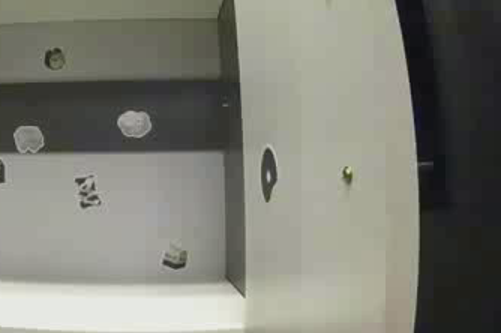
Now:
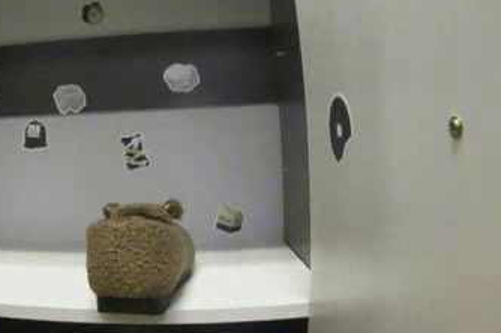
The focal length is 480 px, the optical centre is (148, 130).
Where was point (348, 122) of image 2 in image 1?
[275, 169]
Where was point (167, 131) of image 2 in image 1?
[119, 173]
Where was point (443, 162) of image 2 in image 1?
[337, 206]
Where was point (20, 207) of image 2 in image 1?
out of view
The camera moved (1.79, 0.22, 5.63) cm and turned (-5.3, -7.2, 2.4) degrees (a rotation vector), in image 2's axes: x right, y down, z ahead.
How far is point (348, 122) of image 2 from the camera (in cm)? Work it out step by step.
Match in image 1: (275, 169)
Lens distortion: too large to triangulate
Depth: about 27.5 cm
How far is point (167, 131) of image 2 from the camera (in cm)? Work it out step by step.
Match in image 1: (119, 173)
Lens distortion: too large to triangulate
Depth: about 67.2 cm
